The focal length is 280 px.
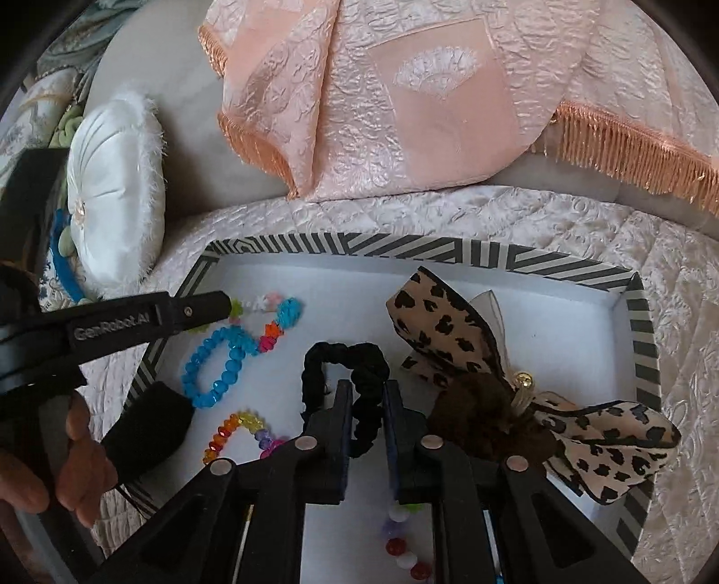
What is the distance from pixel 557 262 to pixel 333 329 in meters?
0.138

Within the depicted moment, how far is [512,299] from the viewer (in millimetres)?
144

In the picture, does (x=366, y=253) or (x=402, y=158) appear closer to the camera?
(x=366, y=253)

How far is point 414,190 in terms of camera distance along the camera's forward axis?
226 millimetres

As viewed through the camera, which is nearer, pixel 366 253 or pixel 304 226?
pixel 366 253

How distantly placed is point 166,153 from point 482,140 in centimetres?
45.0

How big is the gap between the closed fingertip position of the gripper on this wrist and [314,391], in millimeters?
33

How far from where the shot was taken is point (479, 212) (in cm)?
19.8

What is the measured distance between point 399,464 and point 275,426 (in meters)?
0.105

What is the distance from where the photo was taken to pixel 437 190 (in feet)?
0.741

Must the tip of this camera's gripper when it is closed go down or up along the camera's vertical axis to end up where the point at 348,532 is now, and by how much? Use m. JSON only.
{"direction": "down", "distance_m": 0.070}

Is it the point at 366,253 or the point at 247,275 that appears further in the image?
the point at 247,275

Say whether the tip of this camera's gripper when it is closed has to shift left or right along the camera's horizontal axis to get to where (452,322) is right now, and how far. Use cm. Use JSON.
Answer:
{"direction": "right", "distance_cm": 3.4}

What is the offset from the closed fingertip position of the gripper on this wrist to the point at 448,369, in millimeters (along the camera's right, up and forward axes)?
(35, 16, -20)

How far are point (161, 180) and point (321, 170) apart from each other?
0.780ft

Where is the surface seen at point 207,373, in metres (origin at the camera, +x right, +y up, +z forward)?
(-0.120, -0.043, 0.189)

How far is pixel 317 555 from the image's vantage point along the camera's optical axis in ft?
0.343

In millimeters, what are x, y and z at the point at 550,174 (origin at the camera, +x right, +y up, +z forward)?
(159, 122, 170)

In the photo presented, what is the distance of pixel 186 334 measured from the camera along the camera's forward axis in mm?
214

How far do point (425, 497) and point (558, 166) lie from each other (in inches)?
9.71

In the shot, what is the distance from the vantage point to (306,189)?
275mm

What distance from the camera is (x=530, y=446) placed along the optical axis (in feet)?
0.260

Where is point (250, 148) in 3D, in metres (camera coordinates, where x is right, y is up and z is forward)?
(-0.120, 0.184, 0.239)

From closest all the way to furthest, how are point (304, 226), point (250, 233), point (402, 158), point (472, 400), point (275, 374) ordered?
point (472, 400)
point (275, 374)
point (402, 158)
point (304, 226)
point (250, 233)

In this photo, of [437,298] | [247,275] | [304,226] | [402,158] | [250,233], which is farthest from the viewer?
[250,233]

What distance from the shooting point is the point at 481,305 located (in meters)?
0.111

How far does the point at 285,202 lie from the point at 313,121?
127 mm
